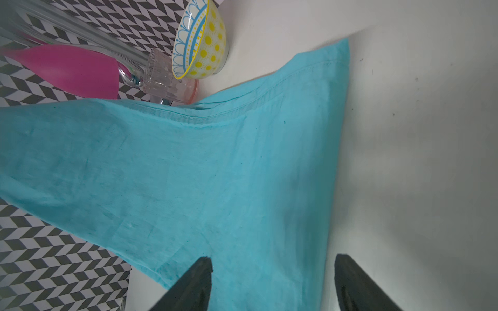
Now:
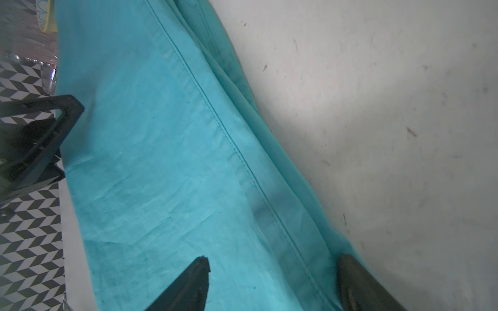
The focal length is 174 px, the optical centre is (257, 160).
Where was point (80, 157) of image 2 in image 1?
hidden
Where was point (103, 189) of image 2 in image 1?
out of view
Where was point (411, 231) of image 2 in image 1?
out of view
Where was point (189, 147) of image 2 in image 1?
out of view
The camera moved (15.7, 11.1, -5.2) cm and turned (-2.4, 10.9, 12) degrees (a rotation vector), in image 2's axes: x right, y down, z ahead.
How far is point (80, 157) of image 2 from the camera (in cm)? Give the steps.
In image 1: hidden, so can't triangulate
Depth by eye ≈ 21.7 cm
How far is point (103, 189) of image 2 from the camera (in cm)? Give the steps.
In image 1: out of view, so can't triangulate
Depth by eye ≈ 20.0 cm
